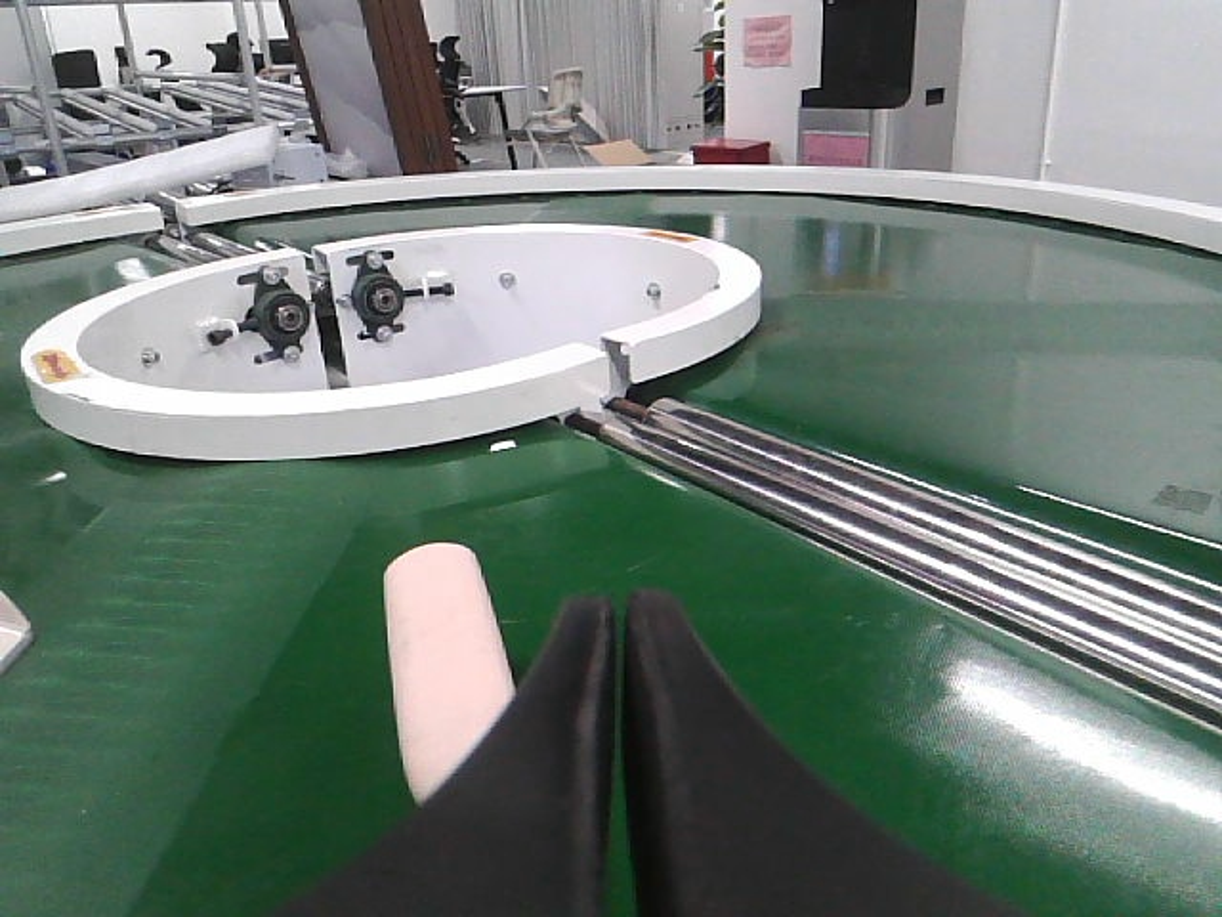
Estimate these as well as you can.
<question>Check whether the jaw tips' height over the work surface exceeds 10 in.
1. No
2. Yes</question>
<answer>1</answer>
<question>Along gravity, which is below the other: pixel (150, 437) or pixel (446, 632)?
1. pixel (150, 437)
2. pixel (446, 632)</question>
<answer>1</answer>
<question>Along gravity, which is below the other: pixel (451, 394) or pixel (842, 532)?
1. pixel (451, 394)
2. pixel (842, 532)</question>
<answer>2</answer>
